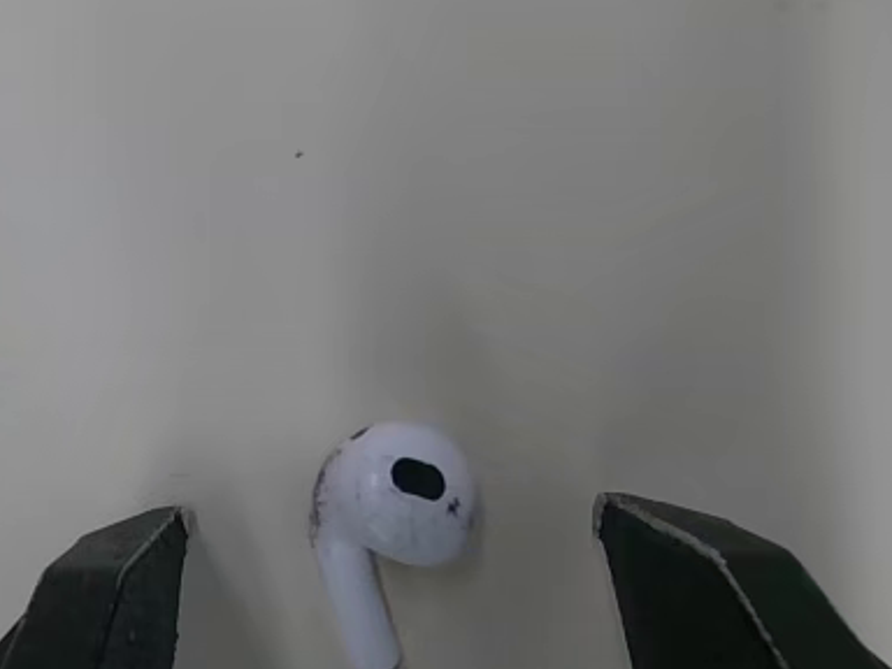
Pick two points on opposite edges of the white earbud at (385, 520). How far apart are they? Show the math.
Real size ≈ 2.3 cm
Edge pixels: (334, 613), (436, 430)
Apparent size = sqrt((436 - 334)^2 + (613 - 430)^2) = 210 px
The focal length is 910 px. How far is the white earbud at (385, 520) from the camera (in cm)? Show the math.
Depth = focal length * real size / apparent size = 910 * 2.3 / 210 = 10.0 cm
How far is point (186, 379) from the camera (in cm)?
9.8
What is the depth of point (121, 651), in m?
0.07
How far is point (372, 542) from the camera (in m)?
0.10
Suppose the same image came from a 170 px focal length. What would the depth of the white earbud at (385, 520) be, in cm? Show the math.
Depth = focal length * real size / apparent size = 170 * 2.3 / 210 = 1.9 cm
